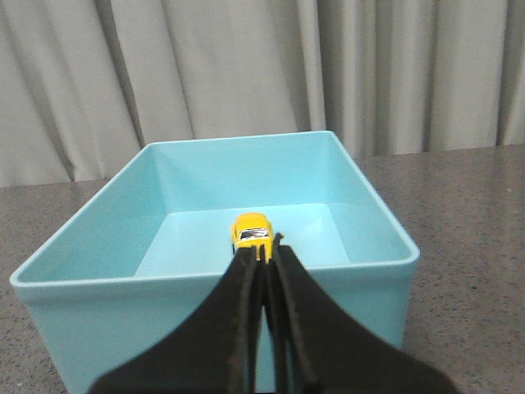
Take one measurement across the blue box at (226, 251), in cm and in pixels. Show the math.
Real size ≈ 23.6 cm
Edge pixels: (12, 284), (400, 226)
Size in the image = √((400 - 12)² + (284 - 226)²) = 392 px
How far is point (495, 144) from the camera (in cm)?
73.1
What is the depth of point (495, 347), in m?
0.29
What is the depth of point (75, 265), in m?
0.30
